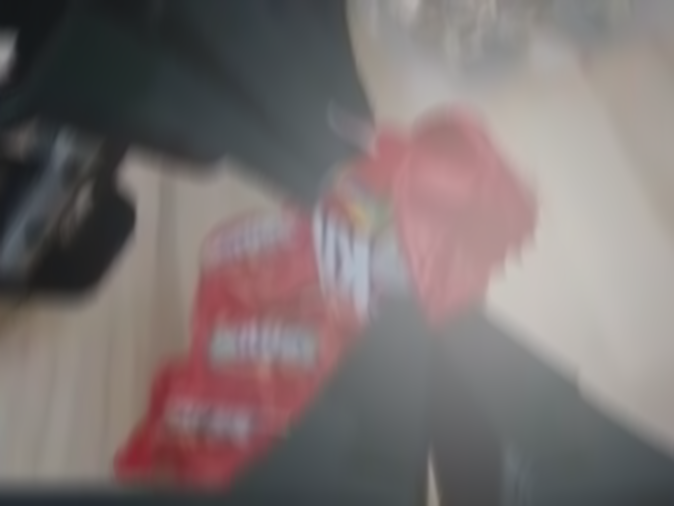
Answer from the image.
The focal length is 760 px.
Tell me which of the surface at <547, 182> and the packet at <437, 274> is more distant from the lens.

the surface at <547, 182>

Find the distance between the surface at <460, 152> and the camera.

103 mm

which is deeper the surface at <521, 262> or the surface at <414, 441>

the surface at <521, 262>

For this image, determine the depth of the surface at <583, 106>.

410 mm

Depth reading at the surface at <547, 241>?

368 mm

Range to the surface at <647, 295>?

332 mm

